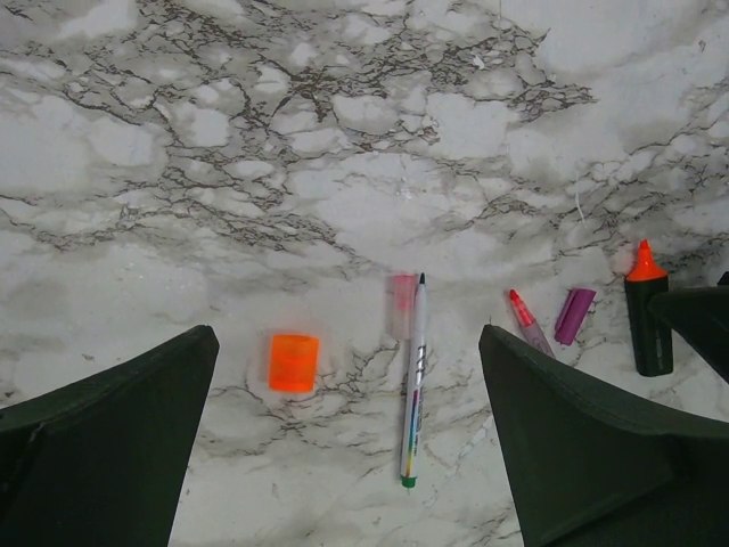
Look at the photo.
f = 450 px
### In this picture, the pink pen at <532, 333> is left of the gripper or right?
Going by the photo, right.

### From the jaws, how far left or right is the orange cap at <292, 367> in cm? A rough figure will do.
About 4 centimeters left, I think.

### How much approach distance remains between the fingertips and the pink pen at <532, 333> in cm? A rough figure will do.
Around 8 centimeters forward.

### Is the magenta cap at <578, 302> to the gripper's left or to its right?
I'm going with right.

### I need the approach-axis distance from the fingertips to the orange cap at <292, 367>. Use cm. A rough figure will do.
I'd say 4 centimeters.

